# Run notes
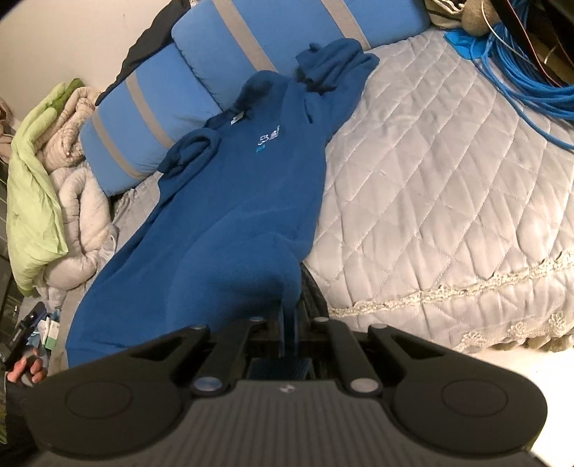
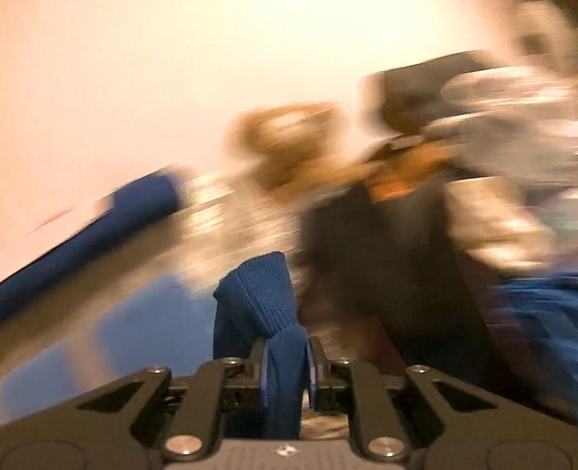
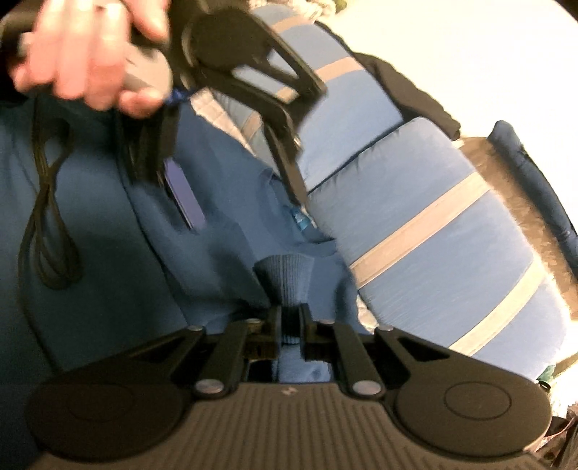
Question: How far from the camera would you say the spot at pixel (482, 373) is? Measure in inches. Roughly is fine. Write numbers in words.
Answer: Two inches

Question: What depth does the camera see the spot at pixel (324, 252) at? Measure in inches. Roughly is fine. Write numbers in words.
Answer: Sixteen inches

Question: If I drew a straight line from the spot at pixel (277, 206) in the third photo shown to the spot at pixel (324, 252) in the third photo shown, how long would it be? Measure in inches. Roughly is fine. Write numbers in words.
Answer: Four inches

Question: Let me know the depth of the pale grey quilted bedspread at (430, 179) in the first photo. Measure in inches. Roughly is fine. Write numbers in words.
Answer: Ten inches

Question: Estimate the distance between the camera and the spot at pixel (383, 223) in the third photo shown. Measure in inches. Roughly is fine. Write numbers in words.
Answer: Seventeen inches

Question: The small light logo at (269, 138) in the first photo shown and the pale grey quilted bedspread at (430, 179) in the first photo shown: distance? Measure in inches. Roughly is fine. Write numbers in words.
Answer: Thirteen inches

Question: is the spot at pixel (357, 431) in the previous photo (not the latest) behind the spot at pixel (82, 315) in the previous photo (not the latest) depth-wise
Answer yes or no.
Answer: No

